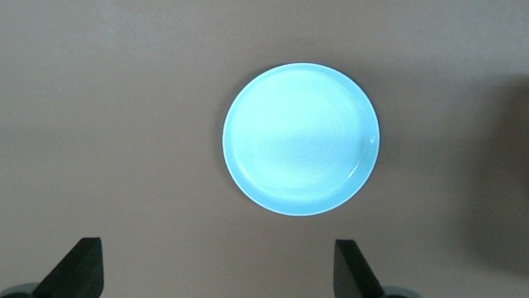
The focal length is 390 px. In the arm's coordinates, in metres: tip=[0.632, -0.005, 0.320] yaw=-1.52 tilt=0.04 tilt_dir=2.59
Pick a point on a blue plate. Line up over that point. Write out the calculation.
Blue plate: pixel (302, 130)
Where the gripper would land: (240, 132)
Offset right in the image ≈ 0.075 m
Offset up in the image ≈ 0.000 m
Image right, in the arm's axes = (cos(yaw), sin(yaw)) = (cos(-1.52), sin(-1.52)) = (0.051, -0.999)
Image up, in the arm's axes = (-sin(yaw), cos(yaw)) = (0.999, 0.051)
Move = offset right × image right + offset up × image up = 0.075 × (0.051, -0.999) + 0.000 × (0.999, 0.051) = (0.004, -0.075) m
Goal = tip + move = (0.632, -0.005) + (0.004, -0.075) = (0.636, -0.080) m
Distance to move = √(0.004² + (-0.075)²) = 0.075 m
Lined up to begin with (within 0.02 m)? 0.075 ≥ 0.02, so no
